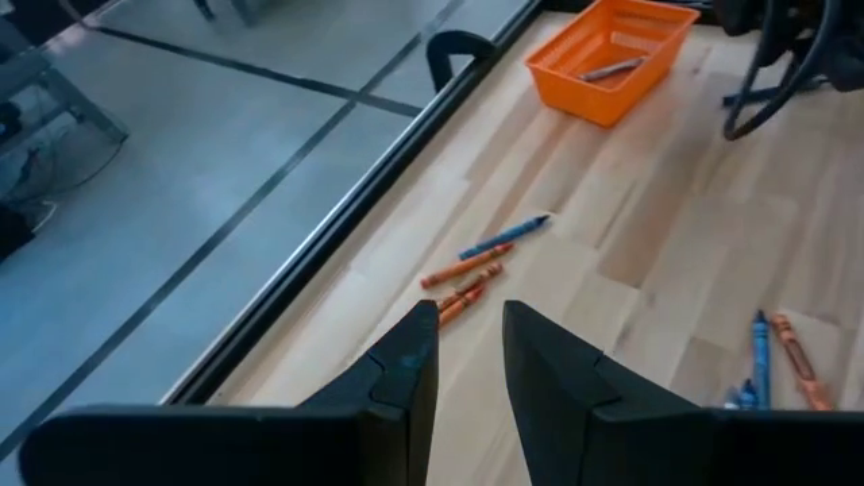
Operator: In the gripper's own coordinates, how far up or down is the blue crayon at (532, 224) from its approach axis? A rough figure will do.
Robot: Down: 0.06 meters.
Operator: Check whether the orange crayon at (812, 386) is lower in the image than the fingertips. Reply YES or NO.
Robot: YES.
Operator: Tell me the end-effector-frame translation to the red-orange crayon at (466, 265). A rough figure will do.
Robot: Right: 0.02 meters, down: 0.10 meters and forward: 0.27 meters.
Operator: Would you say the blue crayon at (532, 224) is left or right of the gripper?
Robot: Right.
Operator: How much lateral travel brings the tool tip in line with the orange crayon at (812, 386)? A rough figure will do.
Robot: Right: 0.23 meters.
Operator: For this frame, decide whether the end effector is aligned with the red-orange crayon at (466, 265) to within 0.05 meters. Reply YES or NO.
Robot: NO.
